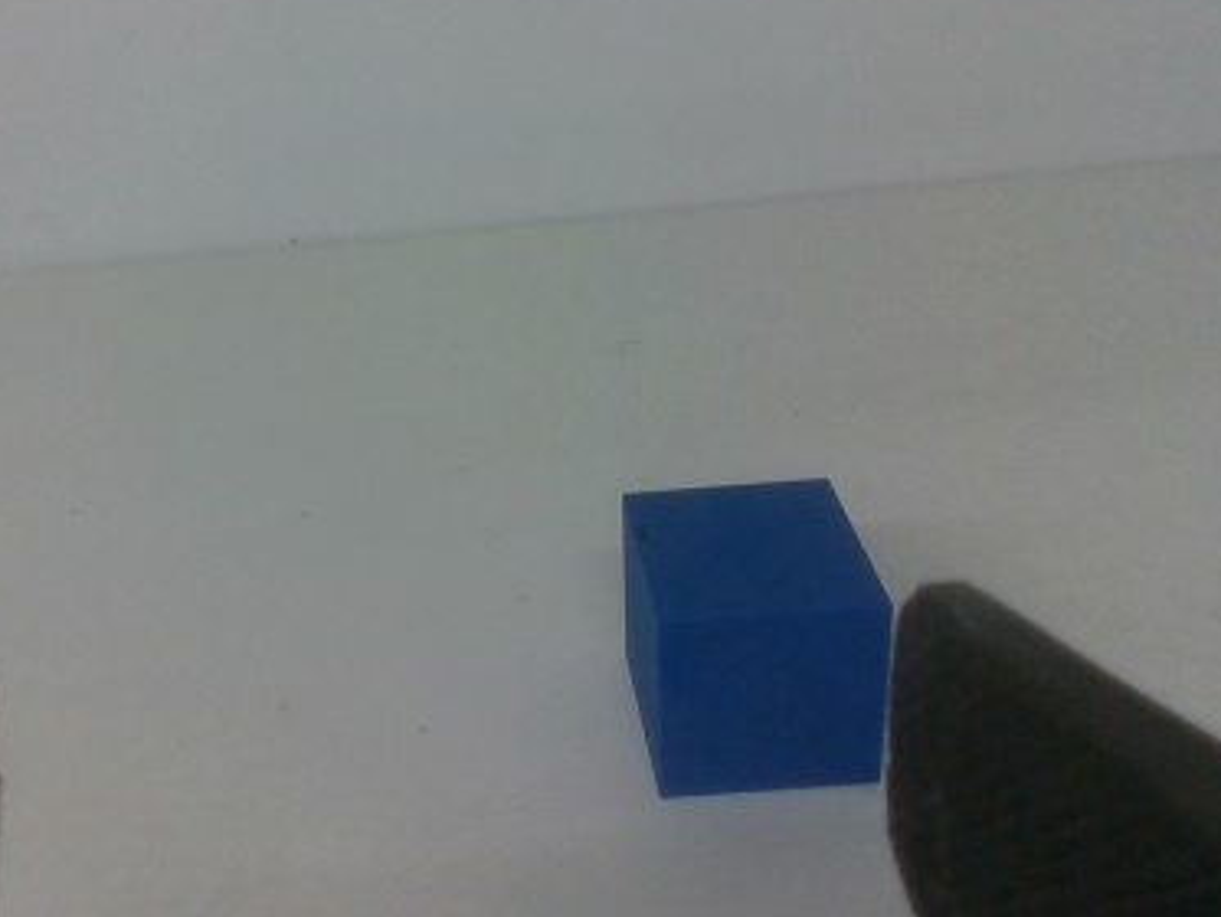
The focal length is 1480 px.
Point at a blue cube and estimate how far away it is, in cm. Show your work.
Position in the image: (757, 610)
Endpoints: (749, 485), (770, 789)
Span in pixels = √((770 - 749)² + (789 - 485)²) = 305 px
Physical span ≈ 7.1 cm
Distance from the camera = focal length × physical span / span in pixels = 1480 × 7.1 / 305 = 34.5 cm
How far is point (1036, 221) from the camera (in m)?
0.613
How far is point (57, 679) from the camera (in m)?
0.410
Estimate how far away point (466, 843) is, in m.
0.343
